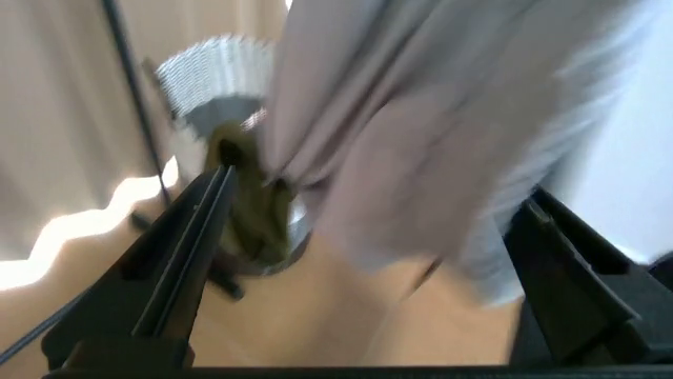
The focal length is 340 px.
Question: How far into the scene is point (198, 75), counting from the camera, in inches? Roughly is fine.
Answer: 33 in

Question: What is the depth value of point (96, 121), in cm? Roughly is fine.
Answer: 84 cm

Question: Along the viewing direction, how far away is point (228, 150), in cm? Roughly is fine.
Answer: 49 cm

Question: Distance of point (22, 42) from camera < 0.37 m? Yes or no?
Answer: No

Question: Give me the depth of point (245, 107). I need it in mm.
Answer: 975 mm

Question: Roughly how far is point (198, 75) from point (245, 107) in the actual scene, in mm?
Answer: 169 mm

